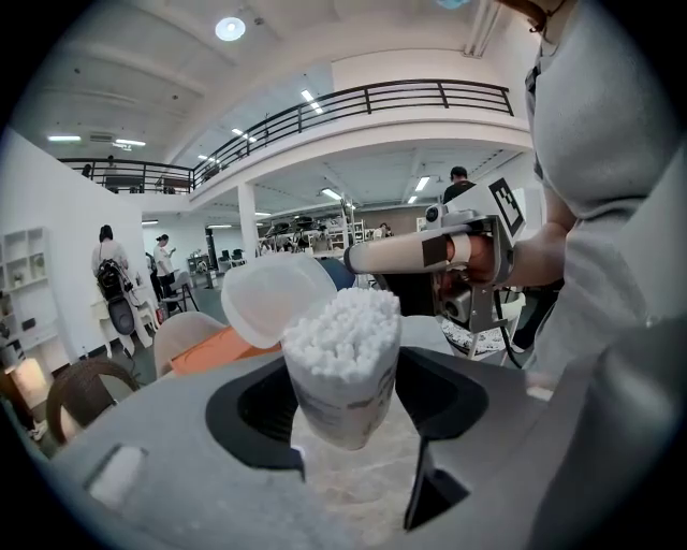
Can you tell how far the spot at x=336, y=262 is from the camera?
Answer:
1.5 metres or so.
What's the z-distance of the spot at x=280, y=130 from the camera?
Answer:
About 2.5 metres from the camera.
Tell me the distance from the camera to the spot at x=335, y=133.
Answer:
Approximately 2.0 metres.
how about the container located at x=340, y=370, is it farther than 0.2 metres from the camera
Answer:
Nope.
